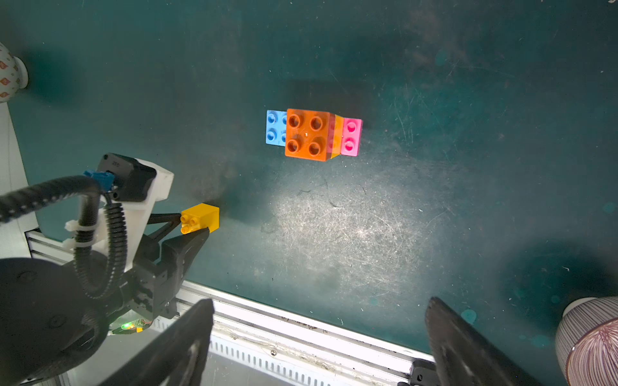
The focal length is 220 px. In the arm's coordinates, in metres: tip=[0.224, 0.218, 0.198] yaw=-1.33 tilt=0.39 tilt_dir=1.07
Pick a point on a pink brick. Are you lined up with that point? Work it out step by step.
Pink brick: at (352, 125)
Where the gripper would land: (357, 202)
Offset right in the image ~ -0.002 m
Offset up in the image ~ 0.084 m
Image right, in the arm's axes = (cos(yaw), sin(yaw)) = (cos(-1.33), sin(-1.33)) = (0.238, -0.971)
Image up, in the arm's axes = (-sin(yaw), cos(yaw)) = (0.971, 0.238)
Move = offset right * image right + offset up * image up = -0.002 * (0.238, -0.971) + 0.084 * (0.971, 0.238) = (0.081, 0.022) m
Goal = tip + move = (0.224, 0.218) + (0.081, 0.022) = (0.305, 0.240) m
Distance to move = sqrt(0.081**2 + 0.022**2) = 0.084 m
Lined up (within 0.02 m)? 0.084 >= 0.02, so no
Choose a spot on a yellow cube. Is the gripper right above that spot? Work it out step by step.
Yellow cube: at (200, 217)
Where the gripper would land: (357, 202)
Offset right in the image ~ -0.204 m
Offset up in the image ~ -0.027 m
Image right, in the arm's axes = (cos(yaw), sin(yaw)) = (cos(-1.33), sin(-1.33)) = (0.238, -0.971)
Image up, in the arm's axes = (-sin(yaw), cos(yaw)) = (0.971, 0.238)
Move = offset right * image right + offset up * image up = -0.204 * (0.238, -0.971) + (-0.027) * (0.971, 0.238) = (-0.075, 0.192) m
Goal = tip + move = (0.224, 0.218) + (-0.075, 0.192) = (0.149, 0.410) m
Distance to move = sqrt((-0.075)**2 + 0.192**2) = 0.206 m
Lined up (within 0.02 m)? 0.206 >= 0.02, so no
